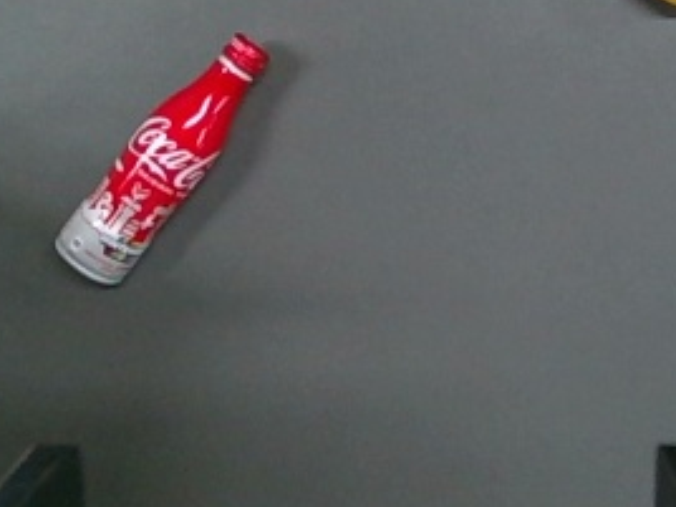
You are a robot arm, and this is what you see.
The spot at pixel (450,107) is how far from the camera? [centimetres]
66.2
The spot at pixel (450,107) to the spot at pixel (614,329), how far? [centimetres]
19.1
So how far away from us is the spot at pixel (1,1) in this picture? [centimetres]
69.9
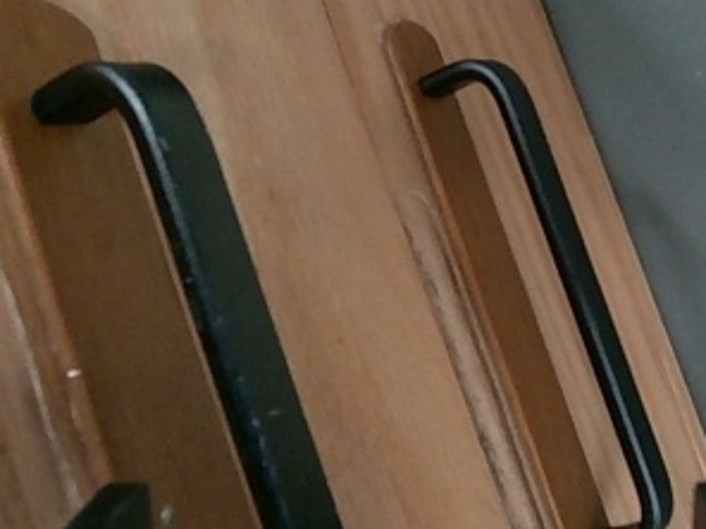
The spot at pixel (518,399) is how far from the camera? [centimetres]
29.2
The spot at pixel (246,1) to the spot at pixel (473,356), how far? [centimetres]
12.5
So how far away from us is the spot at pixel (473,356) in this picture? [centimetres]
28.4
